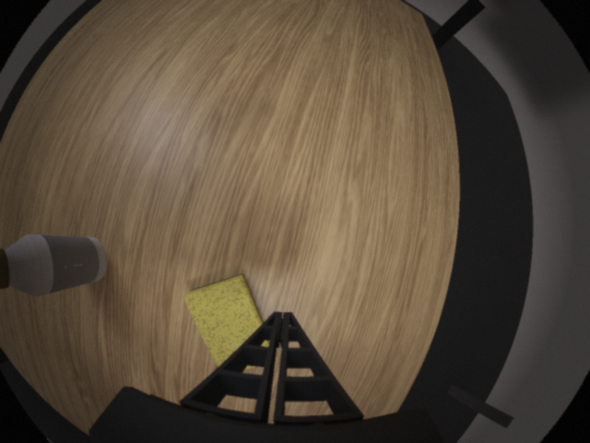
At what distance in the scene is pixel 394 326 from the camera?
226 mm

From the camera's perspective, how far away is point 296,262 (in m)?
0.207

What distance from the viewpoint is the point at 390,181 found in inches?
9.43

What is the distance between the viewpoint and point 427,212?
250 millimetres

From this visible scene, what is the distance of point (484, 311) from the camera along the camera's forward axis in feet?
4.204

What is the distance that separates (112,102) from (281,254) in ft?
1.043

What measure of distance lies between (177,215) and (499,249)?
2.592 meters

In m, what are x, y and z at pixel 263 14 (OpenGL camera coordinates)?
(-0.057, 0.369, -0.228)

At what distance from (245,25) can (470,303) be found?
7.088 ft

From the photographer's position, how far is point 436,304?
0.245 m

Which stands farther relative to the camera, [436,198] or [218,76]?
[436,198]

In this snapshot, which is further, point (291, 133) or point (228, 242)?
point (291, 133)

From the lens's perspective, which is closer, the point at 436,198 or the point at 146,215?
the point at 146,215

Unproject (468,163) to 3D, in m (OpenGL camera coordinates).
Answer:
(1.564, 0.518, -1.327)

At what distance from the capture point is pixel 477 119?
149.0 cm

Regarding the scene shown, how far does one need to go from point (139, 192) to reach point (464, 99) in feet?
9.255

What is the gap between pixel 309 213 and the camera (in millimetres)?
214

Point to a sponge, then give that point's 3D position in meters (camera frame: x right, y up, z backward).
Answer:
(224, 316), at (-0.064, -0.086, -0.166)
